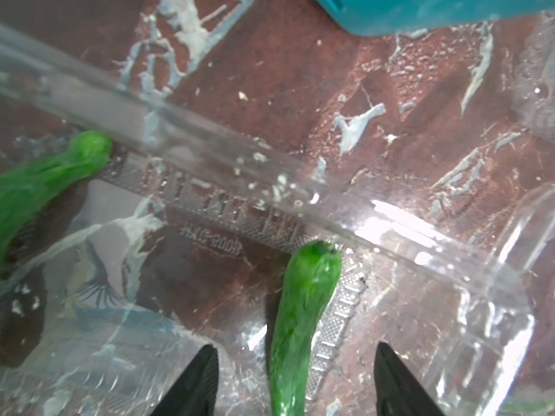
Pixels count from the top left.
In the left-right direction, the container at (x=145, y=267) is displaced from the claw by 58 millimetres to the left.
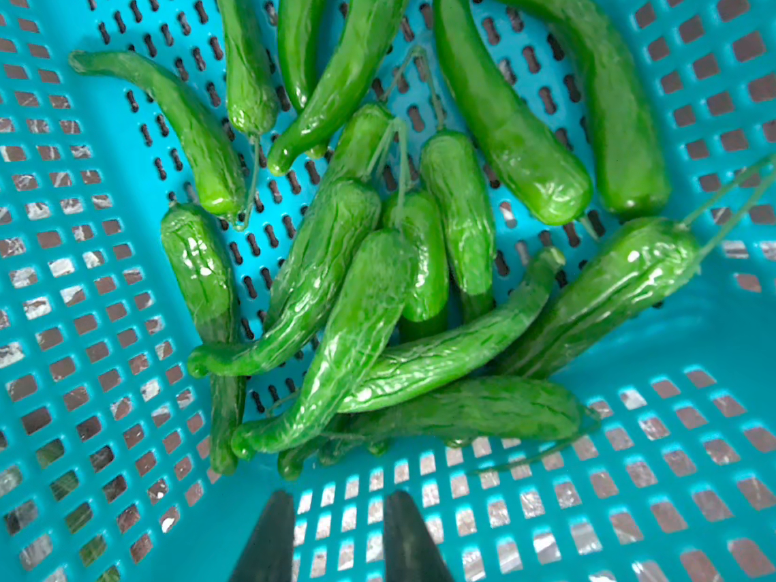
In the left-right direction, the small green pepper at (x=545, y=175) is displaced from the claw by 68 millimetres to the right.
